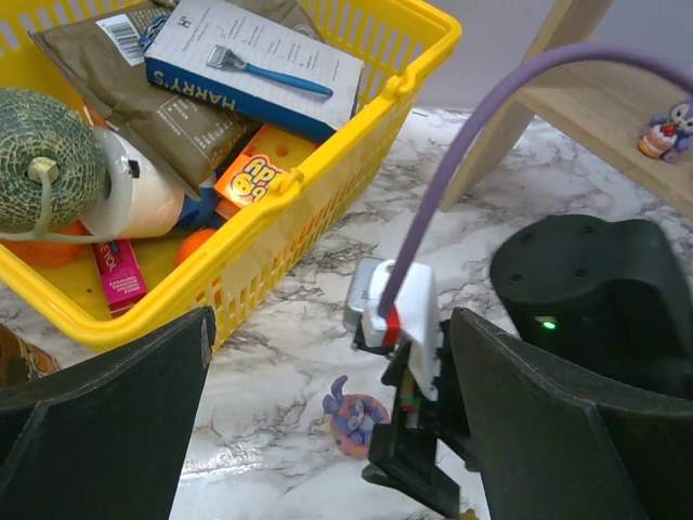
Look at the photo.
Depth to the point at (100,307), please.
Around 44.4 cm.

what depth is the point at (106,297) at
Around 42.3 cm.

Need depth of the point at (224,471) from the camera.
Around 39.9 cm.

